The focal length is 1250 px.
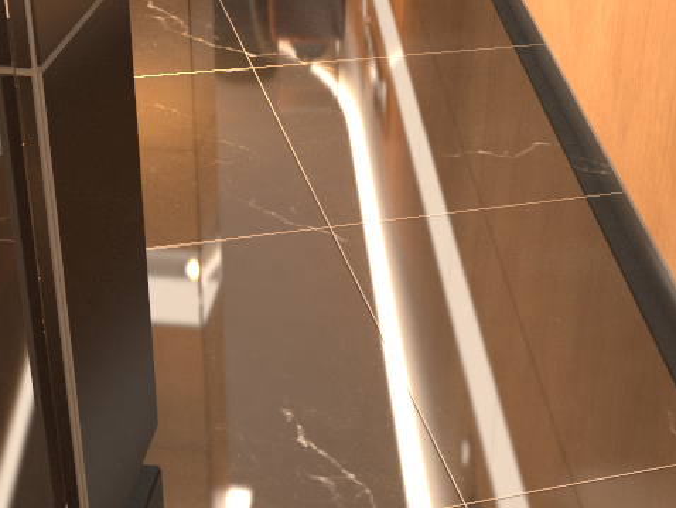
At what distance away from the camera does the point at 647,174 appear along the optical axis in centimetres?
288

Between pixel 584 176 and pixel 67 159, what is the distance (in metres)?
1.93

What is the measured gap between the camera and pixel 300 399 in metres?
2.51

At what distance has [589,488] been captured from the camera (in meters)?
2.30

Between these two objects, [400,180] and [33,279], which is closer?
[33,279]

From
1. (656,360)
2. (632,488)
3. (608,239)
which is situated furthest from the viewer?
(608,239)

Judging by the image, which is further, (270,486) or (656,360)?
(656,360)

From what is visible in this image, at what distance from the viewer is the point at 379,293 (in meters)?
2.84

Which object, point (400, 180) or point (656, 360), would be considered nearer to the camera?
point (656, 360)

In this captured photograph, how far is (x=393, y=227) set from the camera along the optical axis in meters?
3.09

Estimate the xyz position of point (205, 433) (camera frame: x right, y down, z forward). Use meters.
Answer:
(-0.25, 0.34, 2.42)

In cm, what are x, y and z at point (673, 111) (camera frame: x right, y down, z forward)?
(73, -31, 268)

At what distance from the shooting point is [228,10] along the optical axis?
4321mm

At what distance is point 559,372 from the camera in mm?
2593

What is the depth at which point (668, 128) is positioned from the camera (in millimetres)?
2721

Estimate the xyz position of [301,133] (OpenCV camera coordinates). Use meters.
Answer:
(-0.10, -0.34, 3.52)

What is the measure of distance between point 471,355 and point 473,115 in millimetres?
1182

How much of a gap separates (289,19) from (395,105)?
2.48ft

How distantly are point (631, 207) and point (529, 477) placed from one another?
3.58ft

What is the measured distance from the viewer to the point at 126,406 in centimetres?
212

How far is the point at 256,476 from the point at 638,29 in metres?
1.40

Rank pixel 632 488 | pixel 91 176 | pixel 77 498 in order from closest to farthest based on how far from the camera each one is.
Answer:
pixel 91 176, pixel 77 498, pixel 632 488

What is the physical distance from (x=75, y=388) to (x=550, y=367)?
3.71 feet
